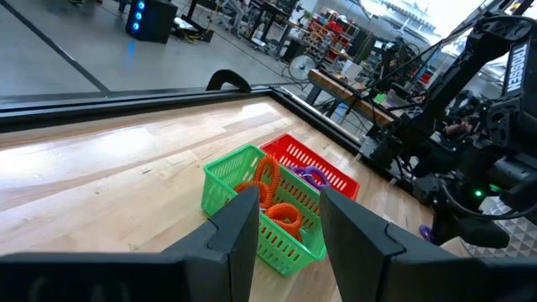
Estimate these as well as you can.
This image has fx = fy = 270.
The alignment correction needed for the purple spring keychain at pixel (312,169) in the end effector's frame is 5 centimetres to the right and 11 centimetres down.
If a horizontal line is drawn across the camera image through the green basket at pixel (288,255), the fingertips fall above it.
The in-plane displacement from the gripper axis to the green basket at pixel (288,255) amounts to 1 centimetre to the right and 13 centimetres down.
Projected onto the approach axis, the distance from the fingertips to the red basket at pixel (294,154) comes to 34 centimetres.
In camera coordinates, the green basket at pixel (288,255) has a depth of 27 centimetres.
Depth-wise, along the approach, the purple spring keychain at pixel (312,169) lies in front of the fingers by 29 centimetres.
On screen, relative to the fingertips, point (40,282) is lower.
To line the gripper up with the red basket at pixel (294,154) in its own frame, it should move 3 centimetres to the right and 10 centimetres down.
